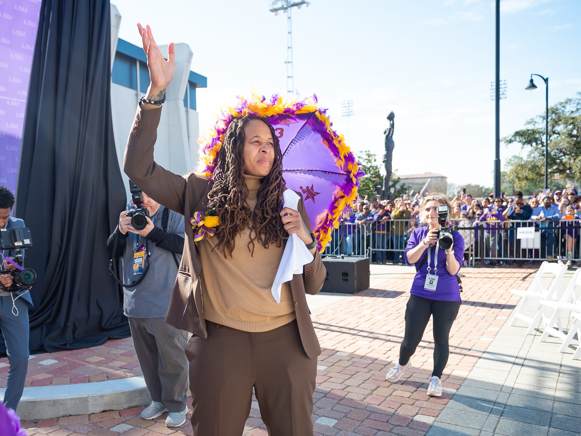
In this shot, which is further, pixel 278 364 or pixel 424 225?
pixel 424 225

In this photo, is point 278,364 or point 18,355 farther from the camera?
point 18,355

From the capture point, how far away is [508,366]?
490 cm

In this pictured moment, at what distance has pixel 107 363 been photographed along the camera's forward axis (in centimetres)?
495

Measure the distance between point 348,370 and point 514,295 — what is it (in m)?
5.42

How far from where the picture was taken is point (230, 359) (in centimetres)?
198

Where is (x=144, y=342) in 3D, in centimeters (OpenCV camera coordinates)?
(-120, 102, 365)

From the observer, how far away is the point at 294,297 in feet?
6.93

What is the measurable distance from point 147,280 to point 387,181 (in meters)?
21.5

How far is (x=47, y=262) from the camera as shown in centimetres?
575

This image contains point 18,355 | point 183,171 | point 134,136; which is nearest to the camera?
point 134,136

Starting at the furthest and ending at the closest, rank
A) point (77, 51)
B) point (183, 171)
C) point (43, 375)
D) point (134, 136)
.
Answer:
point (183, 171), point (77, 51), point (43, 375), point (134, 136)

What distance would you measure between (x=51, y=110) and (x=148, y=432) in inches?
168

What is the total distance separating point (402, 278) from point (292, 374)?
9.52m

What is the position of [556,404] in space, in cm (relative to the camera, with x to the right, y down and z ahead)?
(230, 161, 389)

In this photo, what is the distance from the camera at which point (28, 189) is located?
5652 mm

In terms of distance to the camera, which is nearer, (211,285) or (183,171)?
(211,285)

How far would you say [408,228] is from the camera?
13.3 metres

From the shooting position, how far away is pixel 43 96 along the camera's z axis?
222 inches

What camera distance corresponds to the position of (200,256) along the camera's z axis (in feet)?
6.88

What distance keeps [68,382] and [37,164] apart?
9.25ft

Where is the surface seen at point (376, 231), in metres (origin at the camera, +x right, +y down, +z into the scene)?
(2.69, 0.41, 13.93)

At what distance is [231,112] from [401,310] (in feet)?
20.4
